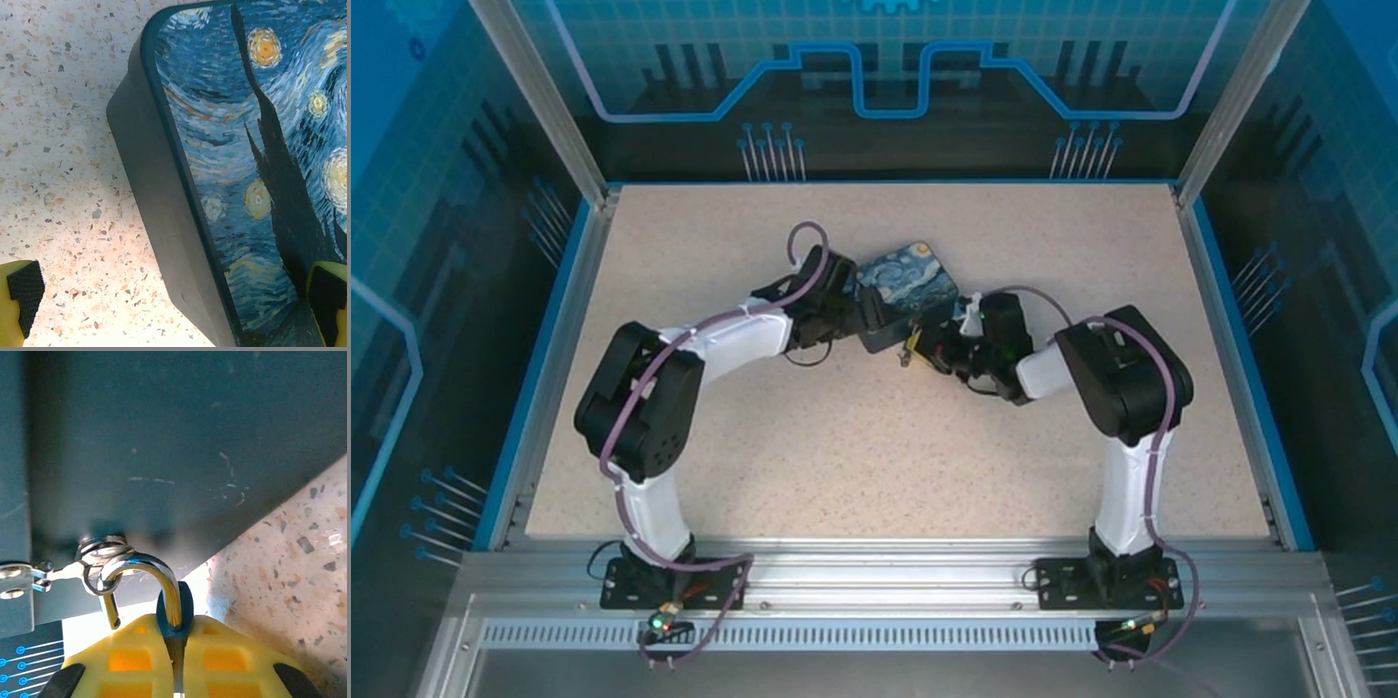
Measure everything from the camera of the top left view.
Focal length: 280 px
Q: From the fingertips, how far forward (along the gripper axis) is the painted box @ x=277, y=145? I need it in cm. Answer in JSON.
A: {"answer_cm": 1.9}
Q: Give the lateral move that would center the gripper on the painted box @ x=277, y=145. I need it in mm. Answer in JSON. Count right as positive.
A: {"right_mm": 34}
